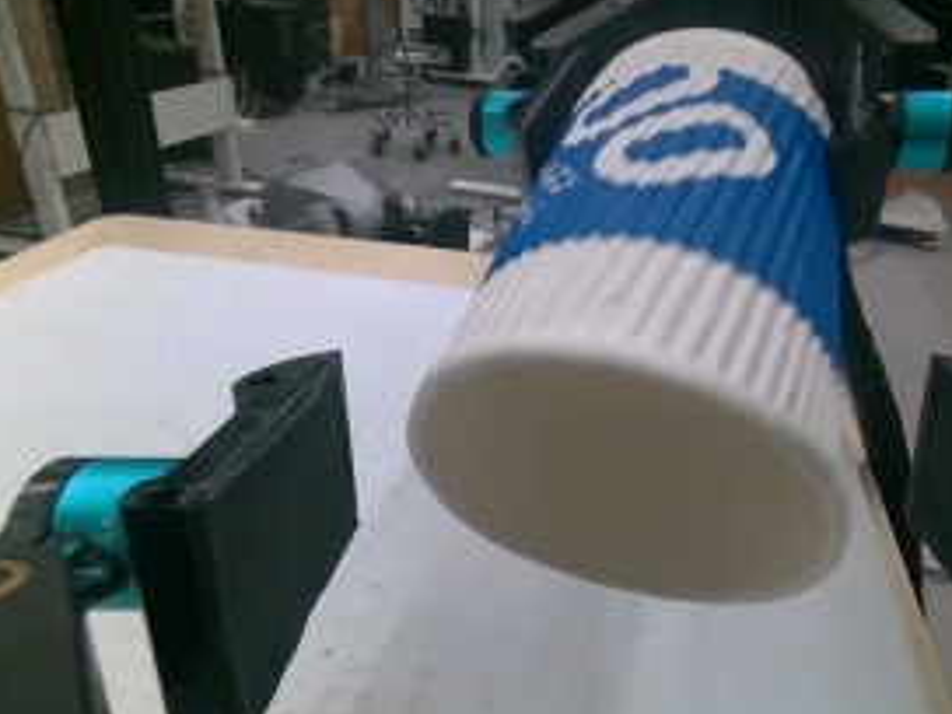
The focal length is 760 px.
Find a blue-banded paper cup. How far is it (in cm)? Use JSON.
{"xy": [628, 446], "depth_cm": 10.1}
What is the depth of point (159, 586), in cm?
6.6
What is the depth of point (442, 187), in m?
2.77
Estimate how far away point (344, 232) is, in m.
1.85
